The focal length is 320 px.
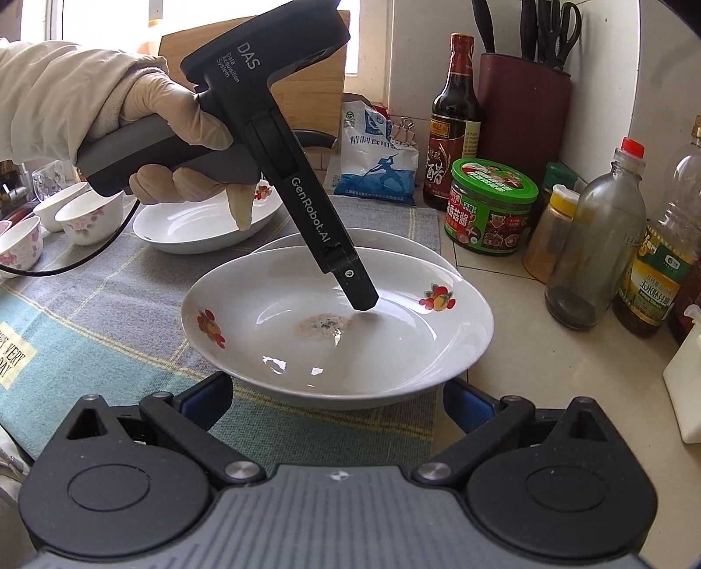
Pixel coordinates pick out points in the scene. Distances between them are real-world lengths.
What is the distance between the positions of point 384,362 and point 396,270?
0.067m

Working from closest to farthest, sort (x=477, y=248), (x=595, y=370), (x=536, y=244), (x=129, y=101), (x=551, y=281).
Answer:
(x=129, y=101) → (x=595, y=370) → (x=551, y=281) → (x=536, y=244) → (x=477, y=248)

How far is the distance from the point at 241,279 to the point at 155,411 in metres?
0.125

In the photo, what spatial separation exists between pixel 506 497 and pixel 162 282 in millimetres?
311

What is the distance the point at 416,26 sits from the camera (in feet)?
1.119

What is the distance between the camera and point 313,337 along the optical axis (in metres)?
0.182

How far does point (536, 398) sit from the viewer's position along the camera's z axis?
19.8 centimetres

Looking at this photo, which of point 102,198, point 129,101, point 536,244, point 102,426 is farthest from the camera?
point 102,198

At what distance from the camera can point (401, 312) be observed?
0.622ft

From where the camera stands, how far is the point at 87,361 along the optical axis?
0.199m

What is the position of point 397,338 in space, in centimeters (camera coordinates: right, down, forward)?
(3.2, 2.0, 17.6)

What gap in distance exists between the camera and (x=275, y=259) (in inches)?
8.09

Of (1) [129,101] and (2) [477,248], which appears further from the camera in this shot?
(2) [477,248]

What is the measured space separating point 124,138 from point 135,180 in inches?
1.05

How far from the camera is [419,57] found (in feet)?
1.229

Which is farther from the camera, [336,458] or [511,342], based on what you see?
[511,342]

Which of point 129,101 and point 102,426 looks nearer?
point 102,426

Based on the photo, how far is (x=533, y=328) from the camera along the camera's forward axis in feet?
0.816

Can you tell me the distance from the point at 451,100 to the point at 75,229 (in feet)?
1.627

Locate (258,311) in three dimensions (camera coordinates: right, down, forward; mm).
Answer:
(-48, 6, 189)

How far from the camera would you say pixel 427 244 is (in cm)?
34.2

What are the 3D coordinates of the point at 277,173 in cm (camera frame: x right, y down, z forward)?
(-2.7, -5.5, 13.3)

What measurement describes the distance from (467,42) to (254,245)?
1.148 ft
